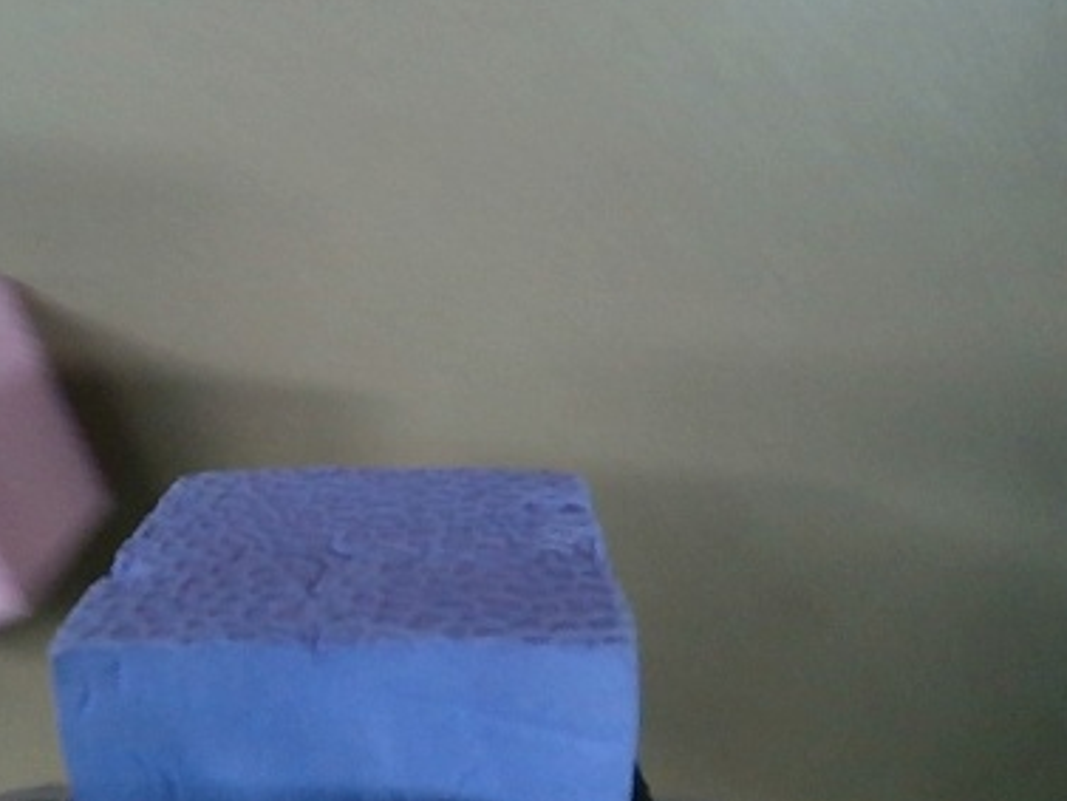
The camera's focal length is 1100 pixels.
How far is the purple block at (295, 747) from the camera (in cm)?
11.3
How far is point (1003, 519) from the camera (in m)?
0.260
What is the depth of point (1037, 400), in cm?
25.3
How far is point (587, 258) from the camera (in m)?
0.243
